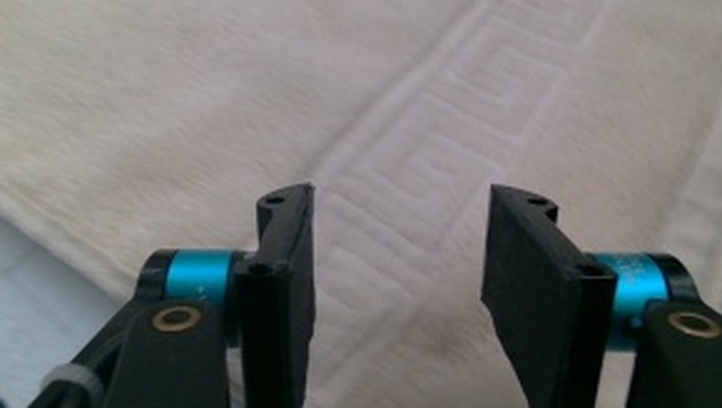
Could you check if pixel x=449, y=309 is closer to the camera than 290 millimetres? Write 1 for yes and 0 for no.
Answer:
1
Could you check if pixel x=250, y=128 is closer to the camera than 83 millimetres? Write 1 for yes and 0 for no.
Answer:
0
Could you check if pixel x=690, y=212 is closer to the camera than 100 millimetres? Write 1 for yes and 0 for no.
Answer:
0
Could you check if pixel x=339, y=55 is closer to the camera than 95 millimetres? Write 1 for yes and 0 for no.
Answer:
0
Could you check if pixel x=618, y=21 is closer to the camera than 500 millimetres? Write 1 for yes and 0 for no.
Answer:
1
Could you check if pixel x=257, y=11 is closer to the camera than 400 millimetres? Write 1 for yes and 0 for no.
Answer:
1
